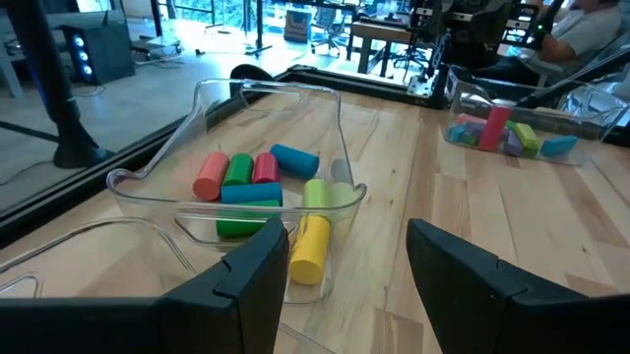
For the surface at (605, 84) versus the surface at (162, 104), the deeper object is the surface at (162, 104).
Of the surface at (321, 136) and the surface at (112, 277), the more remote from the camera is the surface at (321, 136).
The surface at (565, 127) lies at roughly 49.9 centimetres from the camera.
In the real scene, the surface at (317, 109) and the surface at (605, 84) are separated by 53.8 centimetres, point to point.
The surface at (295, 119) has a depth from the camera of 58.9 centimetres.
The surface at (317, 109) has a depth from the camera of 63.8 centimetres.
